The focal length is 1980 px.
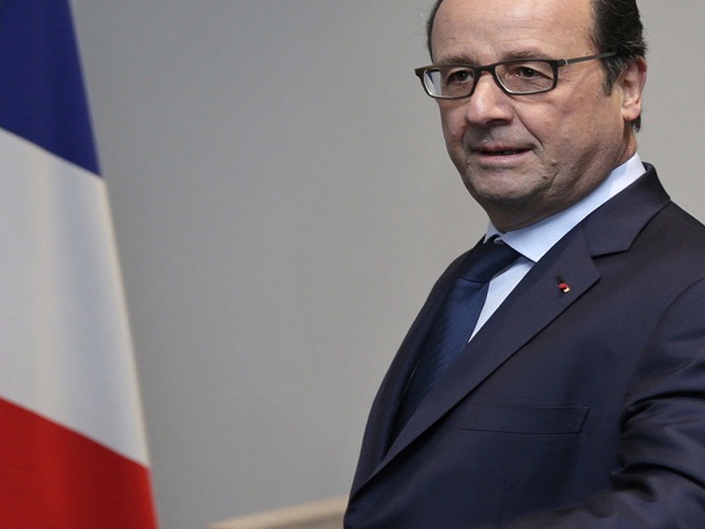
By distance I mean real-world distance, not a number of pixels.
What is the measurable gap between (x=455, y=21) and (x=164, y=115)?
4249 millimetres

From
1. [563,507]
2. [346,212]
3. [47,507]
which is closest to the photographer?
[563,507]

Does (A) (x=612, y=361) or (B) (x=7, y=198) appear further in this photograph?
(B) (x=7, y=198)

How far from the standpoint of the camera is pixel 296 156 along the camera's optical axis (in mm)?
5877

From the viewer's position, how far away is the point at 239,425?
5957 mm

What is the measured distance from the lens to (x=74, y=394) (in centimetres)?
477

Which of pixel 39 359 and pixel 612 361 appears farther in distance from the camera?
pixel 39 359

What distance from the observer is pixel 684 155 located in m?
5.39

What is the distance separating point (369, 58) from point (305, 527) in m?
1.44

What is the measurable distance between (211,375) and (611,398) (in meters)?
4.33

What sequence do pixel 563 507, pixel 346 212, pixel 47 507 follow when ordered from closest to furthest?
pixel 563 507, pixel 47 507, pixel 346 212

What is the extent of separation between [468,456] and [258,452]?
13.8 feet

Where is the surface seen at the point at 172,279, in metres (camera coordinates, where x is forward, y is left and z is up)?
(6.06, 0.55, -0.05)

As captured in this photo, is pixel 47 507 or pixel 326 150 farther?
pixel 326 150

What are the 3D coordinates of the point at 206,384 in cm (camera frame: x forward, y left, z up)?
(601, 44, -36)

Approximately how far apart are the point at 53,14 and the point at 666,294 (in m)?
3.37

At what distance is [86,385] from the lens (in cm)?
479

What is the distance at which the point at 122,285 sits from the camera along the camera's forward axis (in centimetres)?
551

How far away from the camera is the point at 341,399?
5810 mm

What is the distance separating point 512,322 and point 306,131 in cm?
410

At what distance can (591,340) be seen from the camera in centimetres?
174

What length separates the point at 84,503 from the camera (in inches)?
187

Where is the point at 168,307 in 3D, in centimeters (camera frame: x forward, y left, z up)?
(607, 56, -13)
